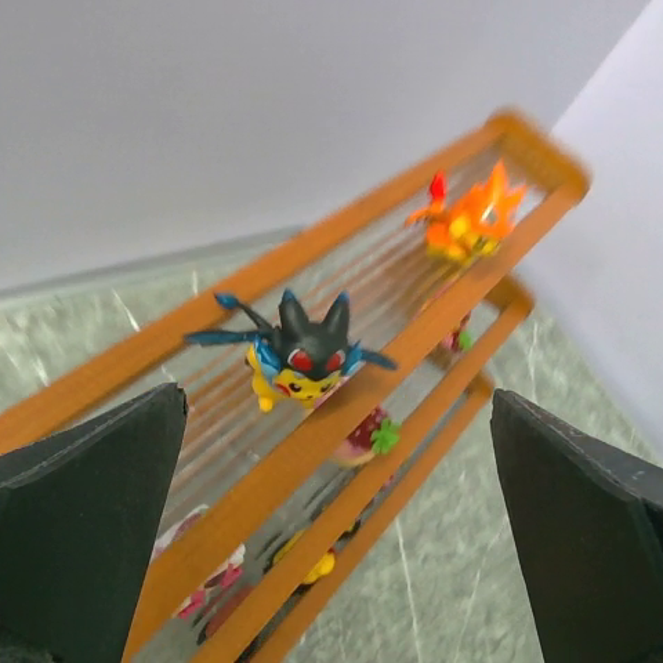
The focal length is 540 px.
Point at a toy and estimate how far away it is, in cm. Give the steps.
Pixel: (300, 358)
Edge pixels: (288, 290), (292, 398)
Size in pixels = sqrt((292 - 288)^2 + (398 - 290)^2) = 108 px
True size: about 4.5 cm
Distance from the camera = focal length * true size / size in pixels = 540 * 4.5 / 108 = 22.5 cm
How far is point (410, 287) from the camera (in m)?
0.336
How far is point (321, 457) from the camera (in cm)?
25.1
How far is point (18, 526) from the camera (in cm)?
7.7
